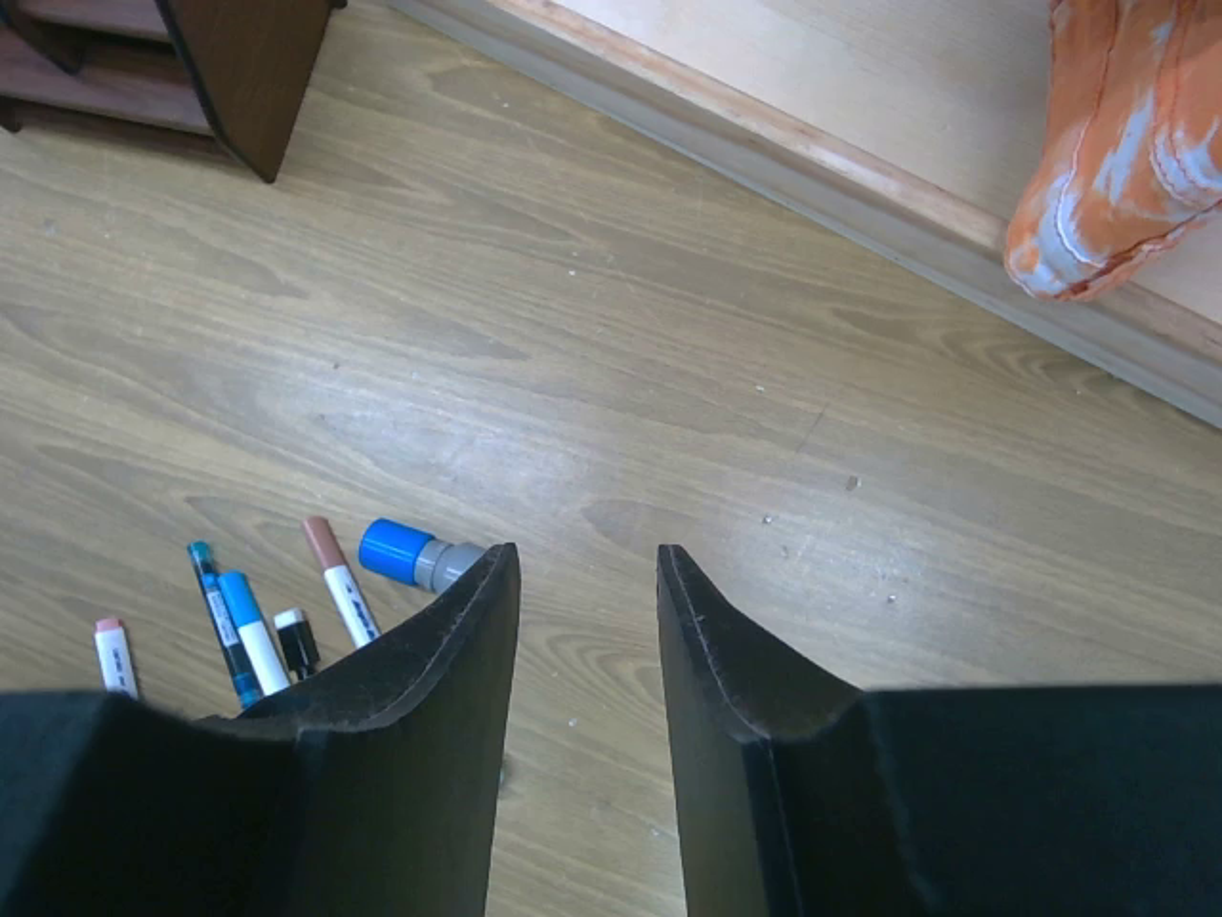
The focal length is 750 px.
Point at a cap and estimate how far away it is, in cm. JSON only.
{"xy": [392, 545], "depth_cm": 36.9}
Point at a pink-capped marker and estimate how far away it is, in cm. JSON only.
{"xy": [107, 631], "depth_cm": 40.2}
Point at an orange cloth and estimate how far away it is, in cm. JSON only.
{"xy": [1127, 180], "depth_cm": 25.0}
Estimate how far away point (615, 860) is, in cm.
35.8
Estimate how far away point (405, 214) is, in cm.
43.0
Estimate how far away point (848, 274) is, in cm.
39.9
